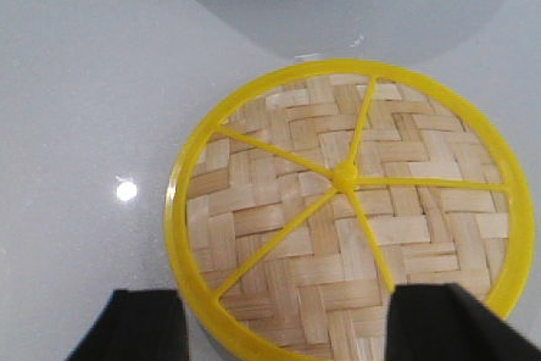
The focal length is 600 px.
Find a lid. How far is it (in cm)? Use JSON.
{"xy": [349, 217], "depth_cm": 34.1}
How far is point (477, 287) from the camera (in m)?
0.33
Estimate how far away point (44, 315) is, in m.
0.36
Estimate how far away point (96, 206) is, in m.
0.40
